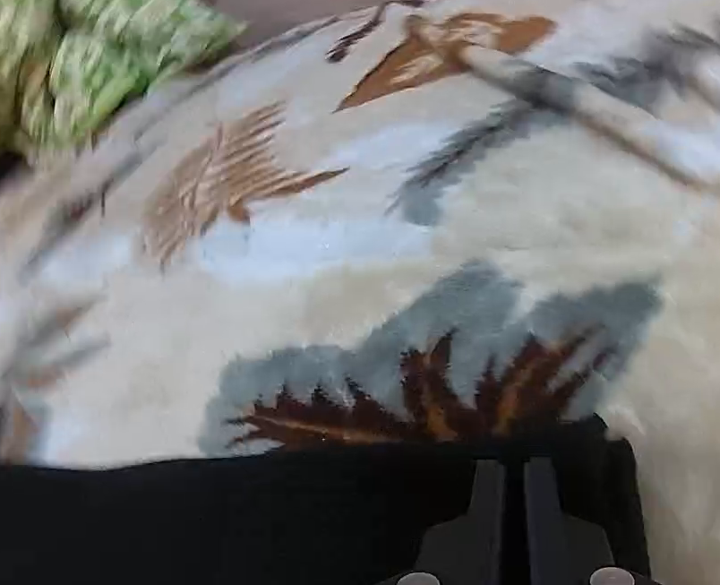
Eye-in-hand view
<question>Is point column 141, row 388 more distant from the camera than 0.1 m? Write 1 for yes and 0 for no.</question>
<answer>1</answer>
<question>the depth at the pants @ column 143, row 554?</question>
<answer>0.150 m.</answer>
<question>Is point column 433, row 577 less than 0.032 m away from where the picture was taken? Write 1 for yes and 0 for no.</question>
<answer>0</answer>
<question>Estimate the distance from the camera to point column 676, row 325.</question>
<answer>Looks like 0.132 m.</answer>
<question>Depth to point column 514, row 235, please.</question>
<answer>The depth is 0.187 m.</answer>
<question>Order point column 348, row 583 and point column 180, row 64 by distance to the camera: which is closest?</question>
<answer>Point column 348, row 583 is in front.</answer>
<question>I want to know how far point column 514, row 235 is from the pants @ column 143, row 554.</question>
<answer>That's roughly 0.163 m.</answer>
